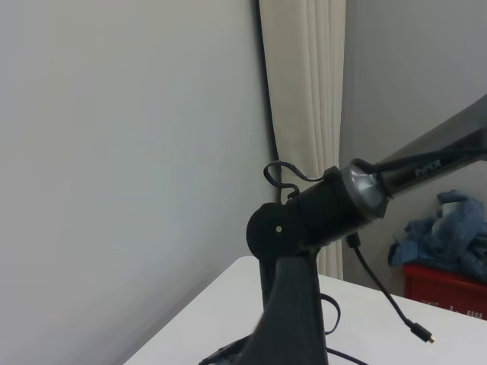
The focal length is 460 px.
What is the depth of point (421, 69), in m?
1.333
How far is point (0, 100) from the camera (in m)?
0.651
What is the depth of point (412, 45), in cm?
131.9
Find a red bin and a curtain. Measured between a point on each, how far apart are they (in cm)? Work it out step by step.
Red bin: pixel (450, 289), depth ≈ 155.6 cm
Curtain: pixel (303, 92), depth ≈ 126.7 cm
Offset across the image ≈ 78.8 cm
Depth offset = 155.6 - 126.7 = 28.9 cm
Distance = √(offset across the image² + depth offset²) = √(78.8² + 28.9²) = 83.9 cm
